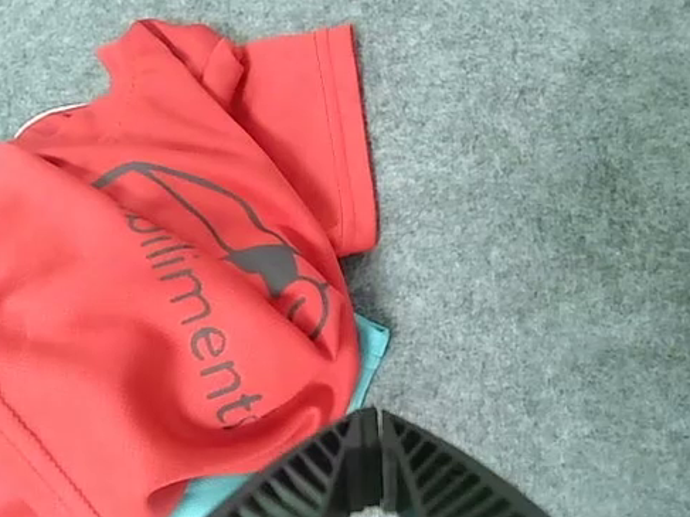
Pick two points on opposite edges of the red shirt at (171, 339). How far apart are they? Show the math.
Physical size ~ 17.8 cm
Endpoints: (171, 24), (171, 512)
Apparent size = 512 - 24 = 488 px
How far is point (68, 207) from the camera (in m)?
0.21
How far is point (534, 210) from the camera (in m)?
0.26
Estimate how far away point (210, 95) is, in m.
0.24
